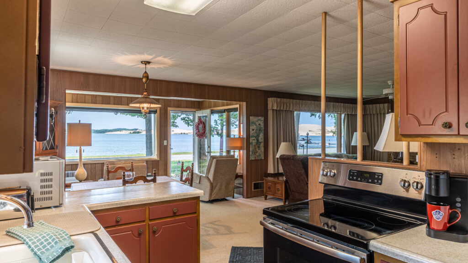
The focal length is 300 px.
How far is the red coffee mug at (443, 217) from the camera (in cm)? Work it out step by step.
Edge pixels: (427, 217), (461, 217)
Real size ~ 16.1 cm
Size in pixels = 461 - 427 = 34 px
Depth = focal length * real size / size in pixels = 300 * 16.1 / 34 = 142.1 cm
